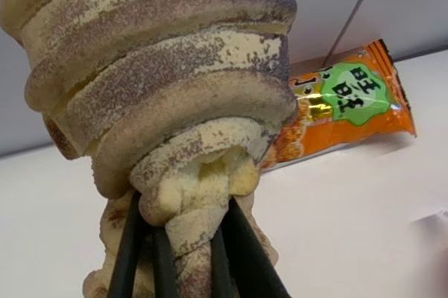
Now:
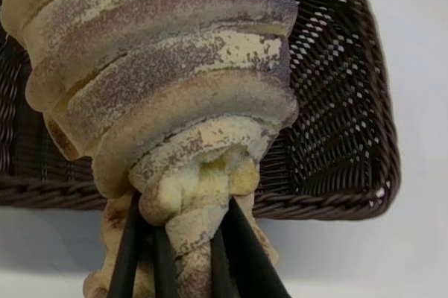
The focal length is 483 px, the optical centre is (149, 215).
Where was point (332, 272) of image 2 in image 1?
out of view
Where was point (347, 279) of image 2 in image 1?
out of view
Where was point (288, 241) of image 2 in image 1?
out of view
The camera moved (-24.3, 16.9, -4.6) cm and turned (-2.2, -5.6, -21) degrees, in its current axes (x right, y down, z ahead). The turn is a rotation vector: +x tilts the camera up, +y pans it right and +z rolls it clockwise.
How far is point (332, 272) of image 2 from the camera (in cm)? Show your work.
Match in image 1: out of view, so can't triangulate
Estimated depth ≈ 38.9 cm
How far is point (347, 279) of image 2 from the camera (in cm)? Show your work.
Match in image 1: out of view, so can't triangulate
Estimated depth ≈ 38.8 cm
